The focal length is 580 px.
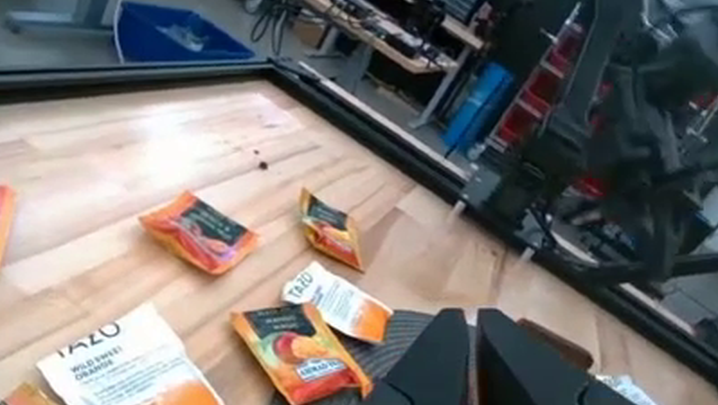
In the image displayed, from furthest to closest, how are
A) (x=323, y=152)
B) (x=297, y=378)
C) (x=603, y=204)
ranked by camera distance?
(x=323, y=152)
(x=603, y=204)
(x=297, y=378)

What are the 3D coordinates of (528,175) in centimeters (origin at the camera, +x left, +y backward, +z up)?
(-21.6, -72.6, 3.4)

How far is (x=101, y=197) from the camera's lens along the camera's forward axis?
16.08 inches

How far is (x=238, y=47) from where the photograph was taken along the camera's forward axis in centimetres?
324.3

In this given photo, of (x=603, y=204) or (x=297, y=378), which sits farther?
(x=603, y=204)

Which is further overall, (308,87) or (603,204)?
(308,87)

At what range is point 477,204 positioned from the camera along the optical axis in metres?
0.752

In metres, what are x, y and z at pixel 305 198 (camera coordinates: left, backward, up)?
(0.047, -0.539, 0.003)

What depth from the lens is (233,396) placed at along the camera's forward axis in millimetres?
314

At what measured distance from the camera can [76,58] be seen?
2.637 metres

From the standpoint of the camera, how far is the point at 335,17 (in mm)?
2050

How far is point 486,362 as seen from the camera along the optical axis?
91 mm

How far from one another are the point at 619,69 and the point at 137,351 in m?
0.510

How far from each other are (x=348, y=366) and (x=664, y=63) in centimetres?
39.5

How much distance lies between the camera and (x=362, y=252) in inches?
20.75

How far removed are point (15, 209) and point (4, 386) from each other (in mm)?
130

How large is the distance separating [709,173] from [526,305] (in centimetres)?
23.3

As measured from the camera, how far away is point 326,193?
0.597 m

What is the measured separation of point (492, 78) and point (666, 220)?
14.507 ft

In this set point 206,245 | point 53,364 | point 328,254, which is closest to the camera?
point 53,364

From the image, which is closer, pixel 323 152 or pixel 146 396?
pixel 146 396

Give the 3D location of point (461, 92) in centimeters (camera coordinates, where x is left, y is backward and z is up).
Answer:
(-86.1, -483.5, 90.7)

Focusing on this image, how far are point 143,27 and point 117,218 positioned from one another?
2682 mm
